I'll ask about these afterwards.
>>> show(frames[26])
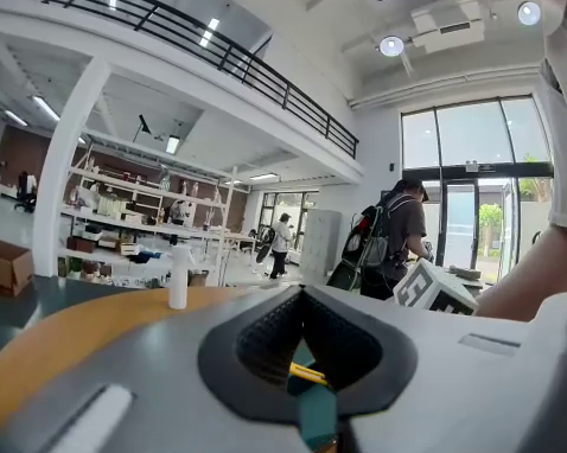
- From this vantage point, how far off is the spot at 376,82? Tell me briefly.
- Estimated at 3.71 m.
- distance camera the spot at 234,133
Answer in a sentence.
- It's roughly 3.11 m from the lens.
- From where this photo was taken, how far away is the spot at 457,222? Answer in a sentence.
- I'd say 2.82 m.
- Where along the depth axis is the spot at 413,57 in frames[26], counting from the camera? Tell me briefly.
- 2.65 m from the camera.
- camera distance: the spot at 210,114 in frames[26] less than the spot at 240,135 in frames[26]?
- Yes.
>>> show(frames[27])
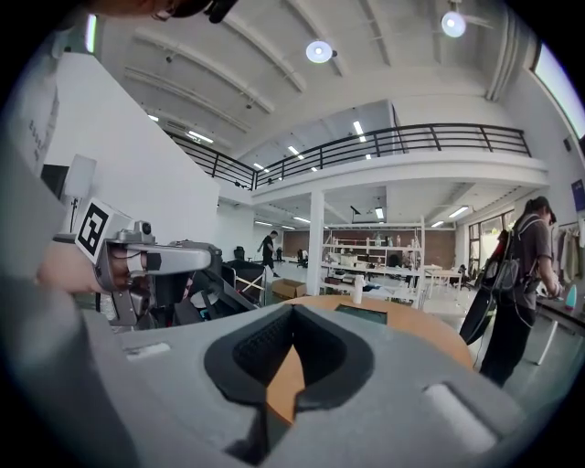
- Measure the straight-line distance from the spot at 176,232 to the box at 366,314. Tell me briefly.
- Straight line: 2.01 m.
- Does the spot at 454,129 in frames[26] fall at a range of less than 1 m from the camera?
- No.
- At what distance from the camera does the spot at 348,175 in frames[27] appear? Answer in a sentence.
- It's roughly 2.55 m from the lens.
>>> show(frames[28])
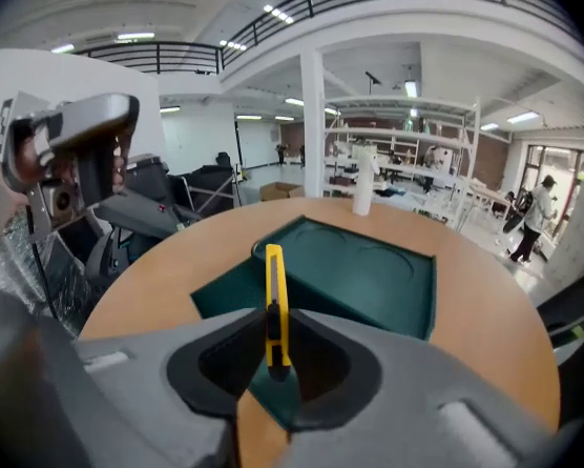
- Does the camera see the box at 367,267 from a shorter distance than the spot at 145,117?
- Yes.
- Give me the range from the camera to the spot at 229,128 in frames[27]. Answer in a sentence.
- It's about 4.61 m away.
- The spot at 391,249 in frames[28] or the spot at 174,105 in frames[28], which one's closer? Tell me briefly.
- The spot at 391,249 in frames[28], I think.
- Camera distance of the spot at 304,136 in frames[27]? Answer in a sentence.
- It's roughly 5.11 m from the lens.
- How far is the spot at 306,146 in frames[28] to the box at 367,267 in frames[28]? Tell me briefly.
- roughly 2.39 m
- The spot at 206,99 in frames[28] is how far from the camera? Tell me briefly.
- About 3.02 m from the camera.
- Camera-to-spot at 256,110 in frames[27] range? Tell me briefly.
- Close to 3.92 m.
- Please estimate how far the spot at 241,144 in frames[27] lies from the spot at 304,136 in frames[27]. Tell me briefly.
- Estimated: 2.67 m.
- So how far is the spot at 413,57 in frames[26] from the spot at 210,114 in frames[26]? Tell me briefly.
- 5.18 m or so.
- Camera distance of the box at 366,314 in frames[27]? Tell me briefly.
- Roughly 0.55 m.
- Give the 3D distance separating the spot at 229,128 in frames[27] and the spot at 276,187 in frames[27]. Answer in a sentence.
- It's about 3.97 m.
